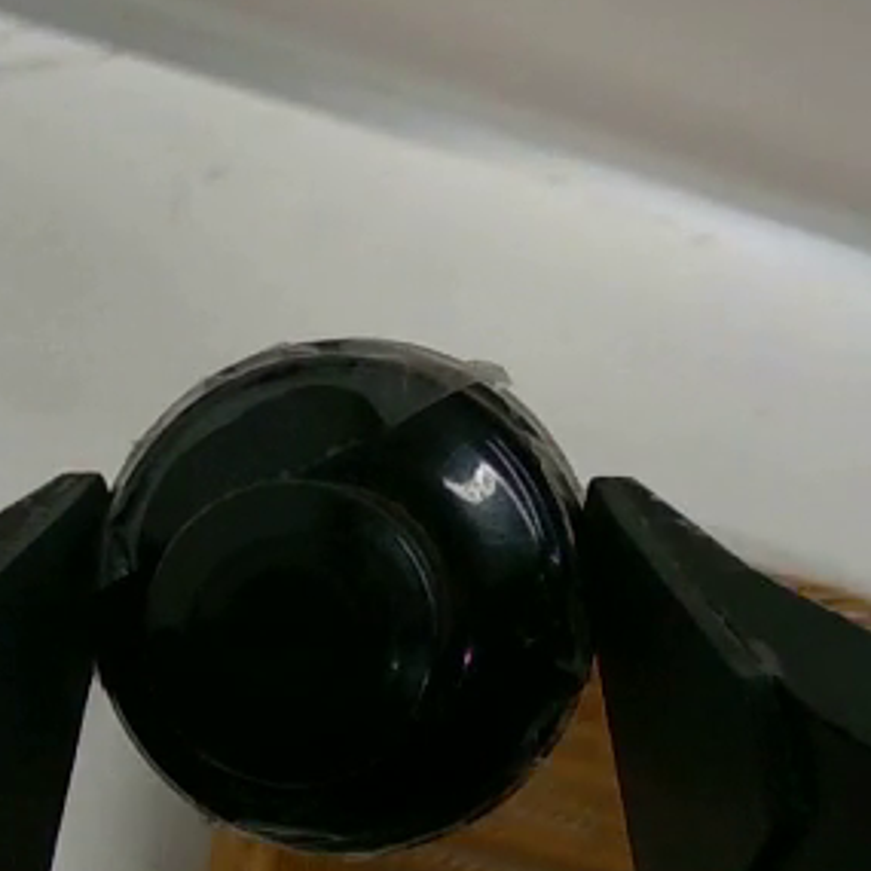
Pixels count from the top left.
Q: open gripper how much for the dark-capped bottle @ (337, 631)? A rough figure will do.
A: Looks like 6 centimetres.
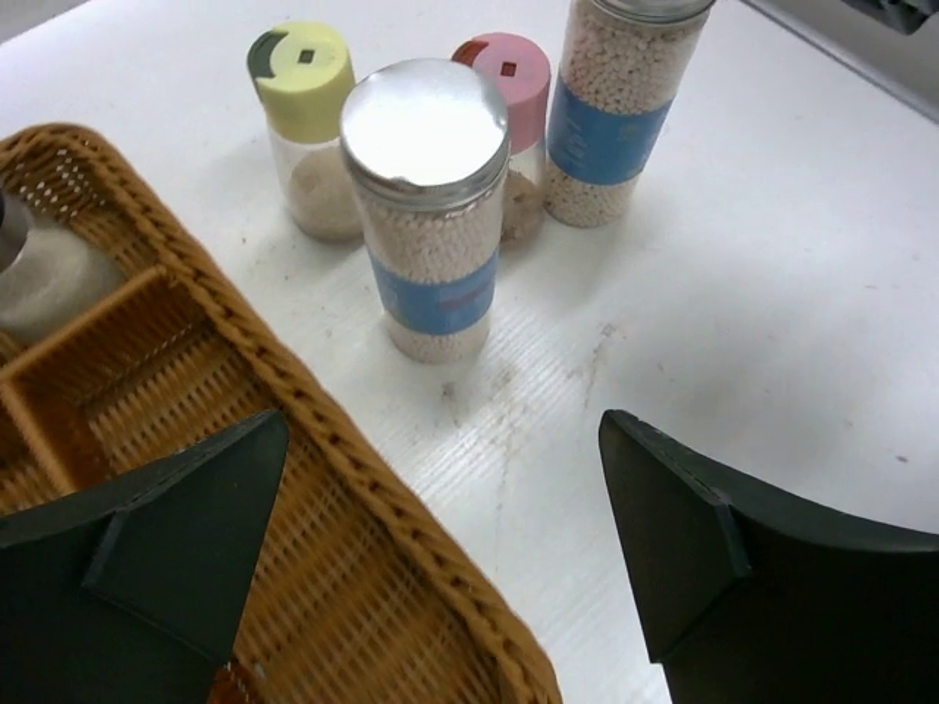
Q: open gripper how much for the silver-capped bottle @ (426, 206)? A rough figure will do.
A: Looks like 5 centimetres.
